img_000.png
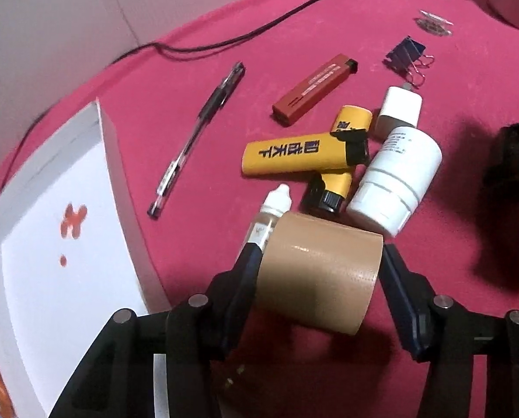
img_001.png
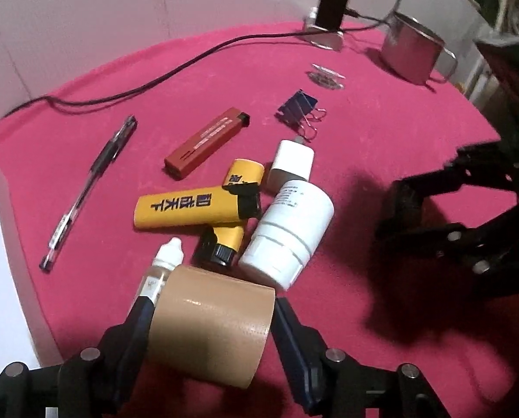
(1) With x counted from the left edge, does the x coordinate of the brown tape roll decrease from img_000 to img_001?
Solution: yes
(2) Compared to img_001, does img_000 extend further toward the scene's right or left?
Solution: left
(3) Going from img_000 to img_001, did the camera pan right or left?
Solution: right
